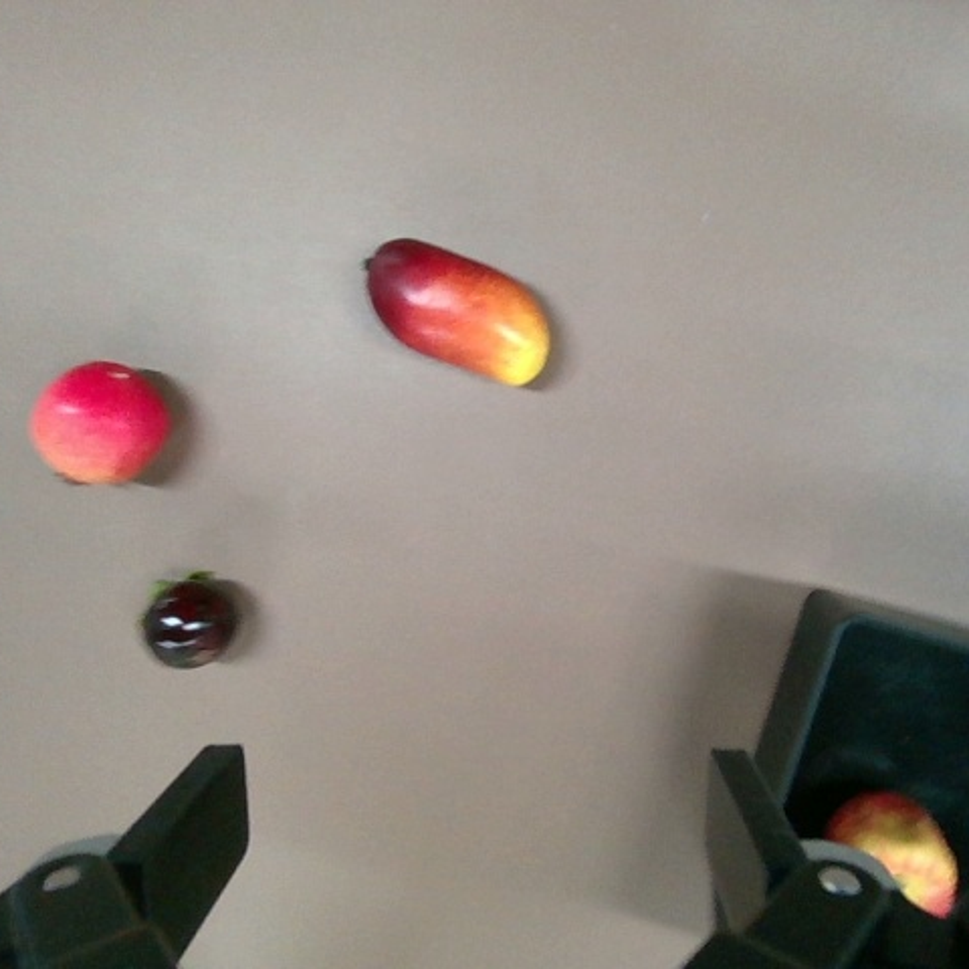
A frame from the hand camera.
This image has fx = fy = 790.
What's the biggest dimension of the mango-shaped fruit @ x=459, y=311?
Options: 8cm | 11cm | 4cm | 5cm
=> 11cm
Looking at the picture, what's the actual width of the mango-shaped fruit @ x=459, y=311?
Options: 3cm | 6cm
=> 6cm
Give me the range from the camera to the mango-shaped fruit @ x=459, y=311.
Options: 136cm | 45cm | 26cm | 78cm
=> 45cm
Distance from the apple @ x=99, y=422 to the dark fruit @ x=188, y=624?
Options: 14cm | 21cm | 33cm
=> 14cm
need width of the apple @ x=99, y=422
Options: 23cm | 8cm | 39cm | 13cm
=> 8cm
